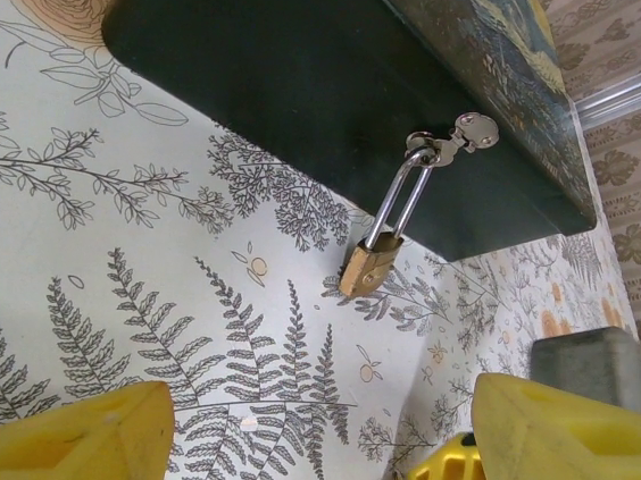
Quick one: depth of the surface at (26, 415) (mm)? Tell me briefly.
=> The surface at (26, 415) sits 110 millimetres from the camera.
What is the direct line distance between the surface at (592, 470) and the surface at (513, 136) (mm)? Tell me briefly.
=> Going straight from the surface at (592, 470) to the surface at (513, 136) covers 147 millimetres.
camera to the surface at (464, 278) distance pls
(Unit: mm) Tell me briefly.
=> From the viewpoint of this photo, the surface at (464, 278) is 298 millimetres away.
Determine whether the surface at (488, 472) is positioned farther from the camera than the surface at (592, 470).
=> yep
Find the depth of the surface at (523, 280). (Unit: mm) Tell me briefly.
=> The camera is separated from the surface at (523, 280) by 373 millimetres.
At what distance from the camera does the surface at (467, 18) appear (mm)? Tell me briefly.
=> The camera is separated from the surface at (467, 18) by 176 millimetres.
